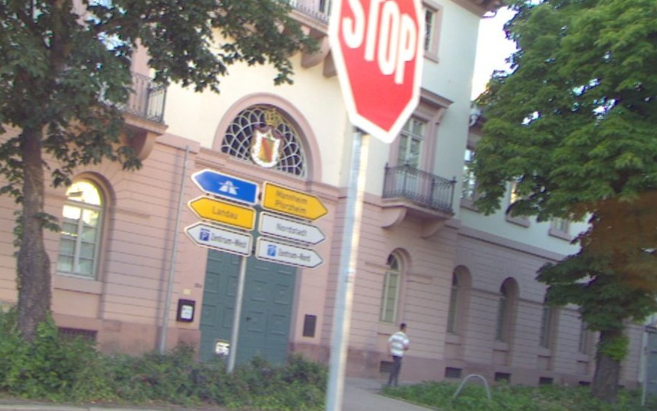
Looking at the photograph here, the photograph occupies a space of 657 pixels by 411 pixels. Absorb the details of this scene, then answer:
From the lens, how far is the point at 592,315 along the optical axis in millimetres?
22684

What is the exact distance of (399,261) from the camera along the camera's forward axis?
2492 cm

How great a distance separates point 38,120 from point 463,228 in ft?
64.1

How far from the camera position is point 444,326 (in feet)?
84.6

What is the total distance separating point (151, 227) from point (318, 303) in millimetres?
6406

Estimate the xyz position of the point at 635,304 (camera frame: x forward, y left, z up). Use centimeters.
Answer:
(2210, -861, -277)

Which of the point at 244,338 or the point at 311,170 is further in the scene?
the point at 311,170

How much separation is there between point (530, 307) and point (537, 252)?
2.12m

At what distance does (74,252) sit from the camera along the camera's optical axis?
1703 centimetres

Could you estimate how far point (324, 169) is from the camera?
74.8ft

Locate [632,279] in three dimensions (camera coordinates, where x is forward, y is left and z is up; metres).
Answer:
(22.04, -8.46, -2.10)

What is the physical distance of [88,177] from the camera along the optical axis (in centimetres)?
1716

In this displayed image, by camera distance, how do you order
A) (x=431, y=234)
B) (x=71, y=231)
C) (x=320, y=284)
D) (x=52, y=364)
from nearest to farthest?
(x=52, y=364), (x=71, y=231), (x=320, y=284), (x=431, y=234)

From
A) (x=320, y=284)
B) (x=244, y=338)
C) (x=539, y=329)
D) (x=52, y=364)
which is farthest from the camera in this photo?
(x=539, y=329)

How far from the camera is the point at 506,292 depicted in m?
30.1

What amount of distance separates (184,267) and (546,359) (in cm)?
1846

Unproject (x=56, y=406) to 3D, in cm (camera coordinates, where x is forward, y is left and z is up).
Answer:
(993, 392, -276)

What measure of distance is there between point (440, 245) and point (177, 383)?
49.3ft

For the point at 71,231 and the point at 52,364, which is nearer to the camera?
the point at 52,364

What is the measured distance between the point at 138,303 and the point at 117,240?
5.19ft

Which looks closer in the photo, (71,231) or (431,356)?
(71,231)

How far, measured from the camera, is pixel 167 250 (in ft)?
60.0

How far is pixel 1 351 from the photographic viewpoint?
10341 mm
